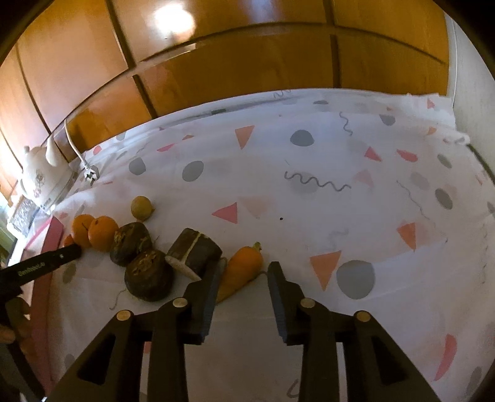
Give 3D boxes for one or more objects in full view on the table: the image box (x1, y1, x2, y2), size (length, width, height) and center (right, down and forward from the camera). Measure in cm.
1. dark brown round vegetable: [124, 250, 174, 302]; [4.1, 3.6, 2.0]; [-7.3, 5.9, 12.3] cm

